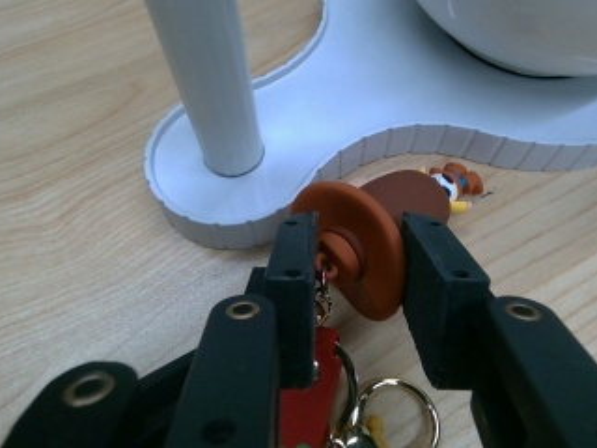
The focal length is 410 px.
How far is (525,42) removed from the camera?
0.120 meters

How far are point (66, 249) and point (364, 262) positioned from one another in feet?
0.340

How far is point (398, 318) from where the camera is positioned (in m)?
0.125

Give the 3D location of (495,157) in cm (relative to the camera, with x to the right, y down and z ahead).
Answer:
(7.3, -2.5, 14.6)

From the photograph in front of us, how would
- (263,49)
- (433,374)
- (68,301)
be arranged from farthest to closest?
(263,49)
(68,301)
(433,374)

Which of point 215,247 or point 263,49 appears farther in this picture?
point 263,49

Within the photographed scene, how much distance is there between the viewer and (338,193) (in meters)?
0.089

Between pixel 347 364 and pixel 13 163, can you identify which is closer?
pixel 347 364

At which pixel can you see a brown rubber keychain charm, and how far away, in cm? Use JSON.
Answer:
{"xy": [370, 245], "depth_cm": 8.8}

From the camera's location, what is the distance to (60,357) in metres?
0.122

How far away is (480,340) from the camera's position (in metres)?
0.069

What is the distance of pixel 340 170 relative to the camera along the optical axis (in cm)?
14.3

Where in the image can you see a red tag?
(308,396)

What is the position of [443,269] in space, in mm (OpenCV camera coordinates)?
(26, 8, 71)

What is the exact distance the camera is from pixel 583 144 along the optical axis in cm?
13.6

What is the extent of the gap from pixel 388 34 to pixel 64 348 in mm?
164

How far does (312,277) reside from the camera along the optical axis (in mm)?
75

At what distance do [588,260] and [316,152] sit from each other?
0.328 feet

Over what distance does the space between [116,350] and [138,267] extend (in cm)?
2.6
